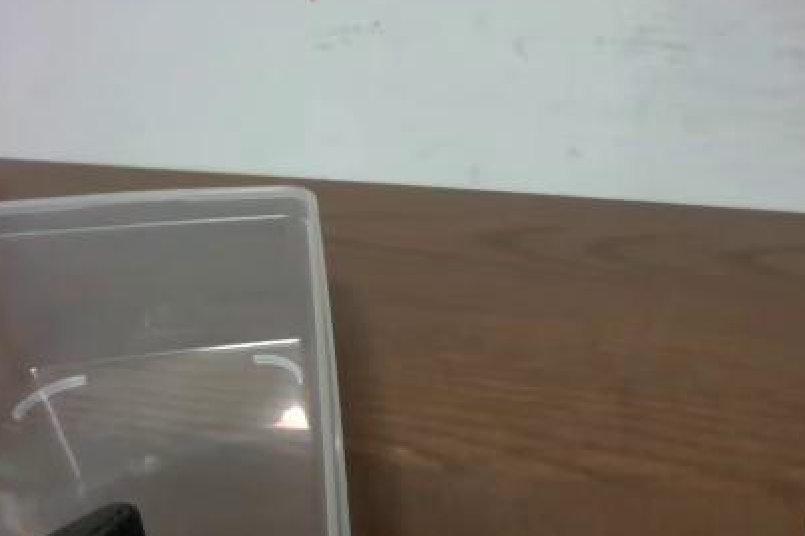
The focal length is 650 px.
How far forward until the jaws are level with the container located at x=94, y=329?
256 millimeters
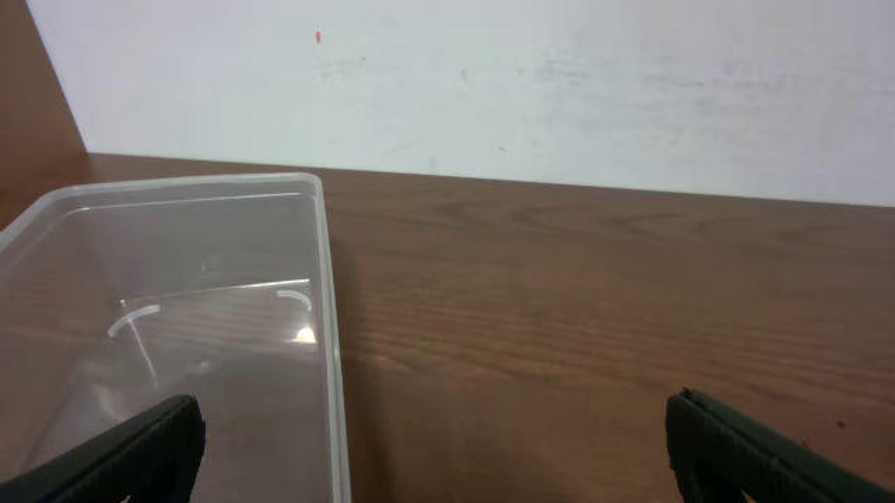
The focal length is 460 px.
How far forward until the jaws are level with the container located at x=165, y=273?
257 millimeters
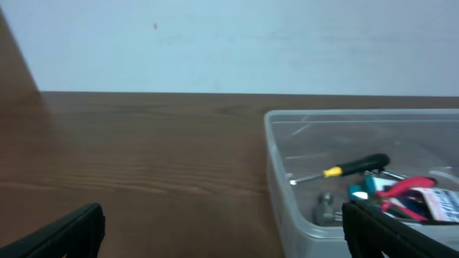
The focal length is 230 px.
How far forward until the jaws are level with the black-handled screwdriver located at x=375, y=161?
207 millimeters
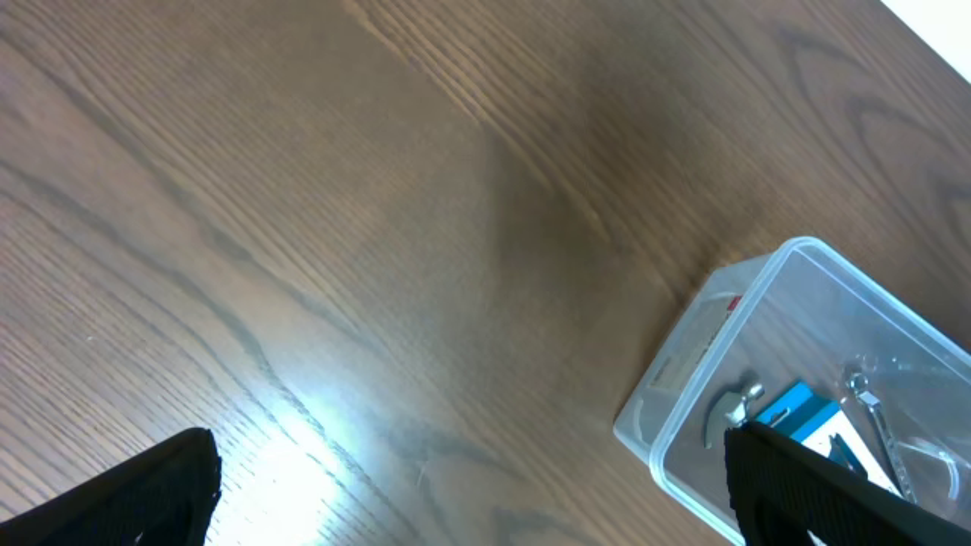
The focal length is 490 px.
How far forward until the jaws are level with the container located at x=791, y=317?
279 millimeters
